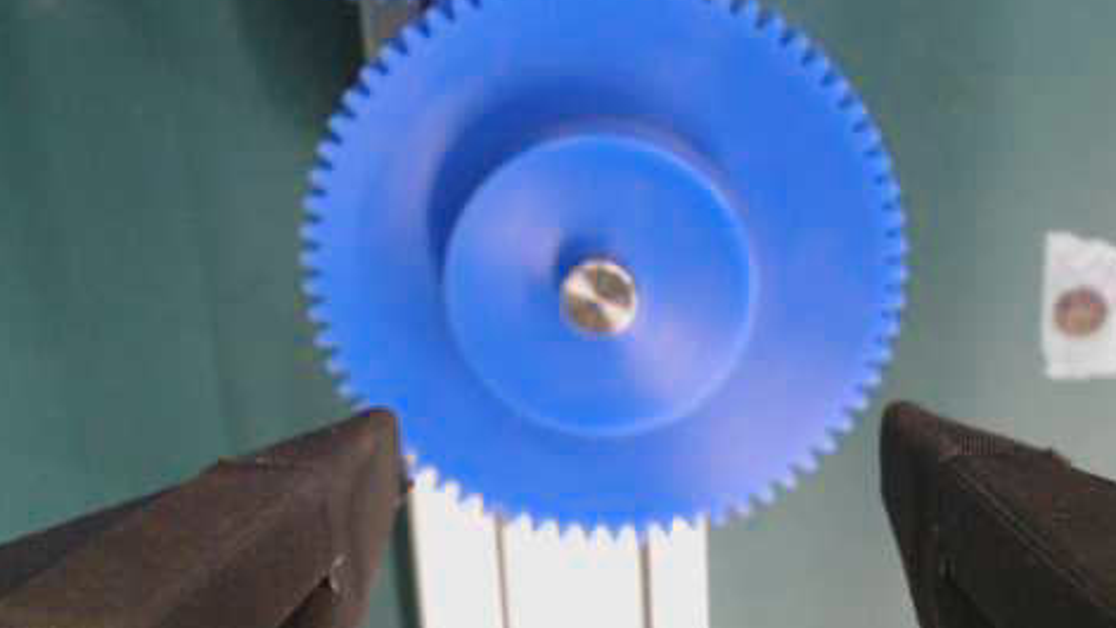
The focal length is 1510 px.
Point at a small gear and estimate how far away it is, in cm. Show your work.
Location: (607, 226)
Opposite edges: (306, 247), (903, 247)
Size in the image = 903 - 306 = 597 px
Real size ≈ 8.2 cm
Depth = focal length · real size / size in the image = 1510 · 8.2 / 597 = 20.7 cm
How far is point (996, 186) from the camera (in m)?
0.32
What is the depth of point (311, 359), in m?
0.33
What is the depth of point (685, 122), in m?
0.20
